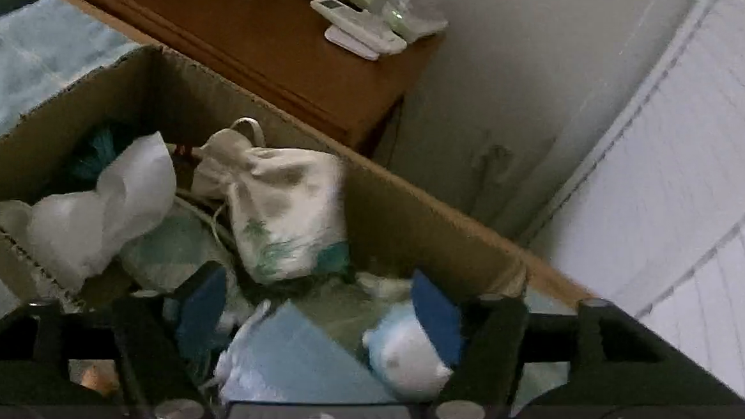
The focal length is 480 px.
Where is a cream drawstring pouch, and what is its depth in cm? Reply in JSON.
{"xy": [284, 215], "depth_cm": 20.1}
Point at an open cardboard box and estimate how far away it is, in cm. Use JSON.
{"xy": [440, 237], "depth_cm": 22.0}
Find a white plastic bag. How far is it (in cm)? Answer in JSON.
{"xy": [108, 212], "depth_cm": 18.8}
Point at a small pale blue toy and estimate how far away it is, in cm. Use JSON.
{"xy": [405, 355], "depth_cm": 18.4}
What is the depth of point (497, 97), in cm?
80.0
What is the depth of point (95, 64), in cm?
32.1
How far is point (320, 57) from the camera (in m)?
0.546
